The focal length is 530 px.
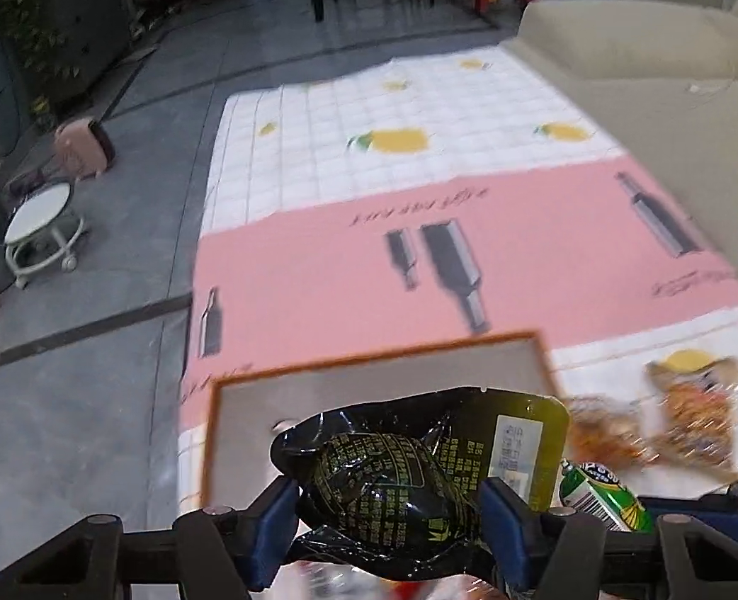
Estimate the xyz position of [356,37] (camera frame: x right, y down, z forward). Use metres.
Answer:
(-0.076, -1.368, 2.507)

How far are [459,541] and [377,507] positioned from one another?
0.076 feet

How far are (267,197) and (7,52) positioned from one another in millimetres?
2538

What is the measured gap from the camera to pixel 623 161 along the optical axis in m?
0.635

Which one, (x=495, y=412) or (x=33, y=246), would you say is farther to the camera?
(x=33, y=246)

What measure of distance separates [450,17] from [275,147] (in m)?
2.313

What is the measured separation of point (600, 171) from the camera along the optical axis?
0.626 metres

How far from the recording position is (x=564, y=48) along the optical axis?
0.926 m

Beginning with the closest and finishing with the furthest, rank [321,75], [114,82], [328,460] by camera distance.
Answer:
1. [328,460]
2. [321,75]
3. [114,82]

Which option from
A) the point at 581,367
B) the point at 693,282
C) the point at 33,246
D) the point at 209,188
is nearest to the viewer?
the point at 581,367

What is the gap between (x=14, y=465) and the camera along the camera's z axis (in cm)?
91.7

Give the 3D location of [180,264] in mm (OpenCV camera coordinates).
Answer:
(-473, -97, 1276)

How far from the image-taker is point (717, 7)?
6.588 ft

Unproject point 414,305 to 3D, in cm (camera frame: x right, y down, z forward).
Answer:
(4.3, 0.5, 50.3)

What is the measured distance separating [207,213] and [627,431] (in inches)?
22.67

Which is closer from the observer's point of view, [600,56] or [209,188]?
[209,188]

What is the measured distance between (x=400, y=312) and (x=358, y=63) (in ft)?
6.566

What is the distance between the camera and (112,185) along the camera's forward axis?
1.705 metres

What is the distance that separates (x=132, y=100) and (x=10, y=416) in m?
1.940

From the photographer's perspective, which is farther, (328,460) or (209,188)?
(209,188)

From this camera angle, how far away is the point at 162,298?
119.6 centimetres

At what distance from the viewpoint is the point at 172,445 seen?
2.952ft

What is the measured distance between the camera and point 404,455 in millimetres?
137
